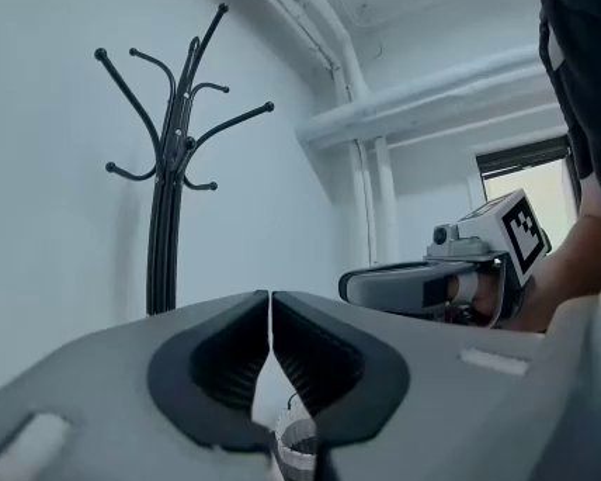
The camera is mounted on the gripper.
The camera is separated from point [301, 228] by 140.3 centimetres.
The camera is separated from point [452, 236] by 19.9 centimetres.
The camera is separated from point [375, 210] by 147.5 centimetres.
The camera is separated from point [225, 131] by 89.0 centimetres.
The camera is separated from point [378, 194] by 147.0 centimetres.
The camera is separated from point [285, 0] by 81.7 centimetres.
